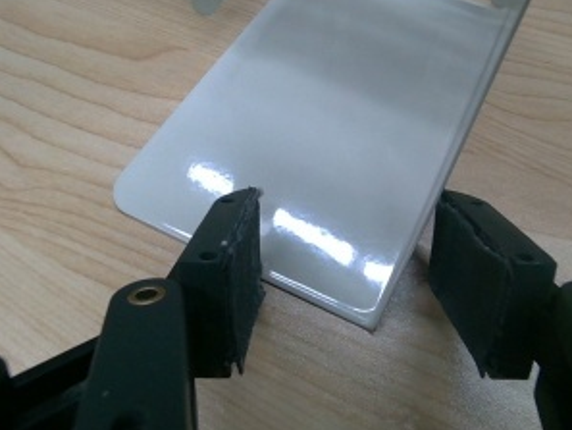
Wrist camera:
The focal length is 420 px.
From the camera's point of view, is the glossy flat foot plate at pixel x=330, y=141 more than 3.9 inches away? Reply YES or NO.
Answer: YES.
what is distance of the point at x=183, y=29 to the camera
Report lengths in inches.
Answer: 6.4 inches.
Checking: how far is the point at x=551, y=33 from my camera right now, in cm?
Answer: 14.8 centimetres.
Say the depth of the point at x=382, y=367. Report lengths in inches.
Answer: 3.8 inches.
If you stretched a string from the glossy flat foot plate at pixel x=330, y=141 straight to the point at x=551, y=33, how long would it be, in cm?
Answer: 9.8 centimetres.
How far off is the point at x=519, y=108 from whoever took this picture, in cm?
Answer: 13.2 centimetres.
